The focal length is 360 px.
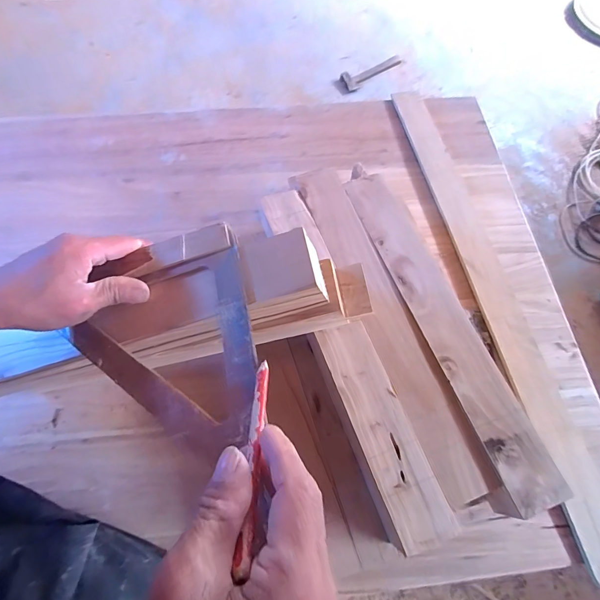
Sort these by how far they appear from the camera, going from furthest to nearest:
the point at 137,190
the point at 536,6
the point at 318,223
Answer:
the point at 536,6 > the point at 137,190 > the point at 318,223

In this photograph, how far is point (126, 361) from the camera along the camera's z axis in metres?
0.326

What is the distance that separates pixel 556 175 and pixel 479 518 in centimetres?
132.3

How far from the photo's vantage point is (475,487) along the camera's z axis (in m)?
0.355

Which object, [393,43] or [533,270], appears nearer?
[533,270]

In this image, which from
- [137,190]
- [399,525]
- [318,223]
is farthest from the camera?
[137,190]

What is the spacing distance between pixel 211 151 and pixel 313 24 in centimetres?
133.3

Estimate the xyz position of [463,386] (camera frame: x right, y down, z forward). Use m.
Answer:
(0.176, 0.093, 0.390)

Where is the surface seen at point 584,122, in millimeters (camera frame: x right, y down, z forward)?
(1136, -708, 1455)

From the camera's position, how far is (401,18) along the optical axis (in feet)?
5.421

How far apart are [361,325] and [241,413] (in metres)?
0.186

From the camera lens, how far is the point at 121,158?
656mm

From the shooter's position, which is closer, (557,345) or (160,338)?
(160,338)

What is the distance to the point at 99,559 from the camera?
343 mm

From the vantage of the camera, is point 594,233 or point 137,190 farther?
point 594,233

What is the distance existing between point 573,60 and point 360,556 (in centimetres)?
214.3

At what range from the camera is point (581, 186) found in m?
1.289

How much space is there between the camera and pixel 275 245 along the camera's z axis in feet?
1.071

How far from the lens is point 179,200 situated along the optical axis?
0.628m

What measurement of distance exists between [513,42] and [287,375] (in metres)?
1.964

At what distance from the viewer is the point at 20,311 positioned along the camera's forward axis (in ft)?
0.936

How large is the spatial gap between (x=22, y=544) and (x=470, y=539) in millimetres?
467

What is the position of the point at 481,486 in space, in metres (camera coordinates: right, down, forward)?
(0.178, 0.183, 0.356)
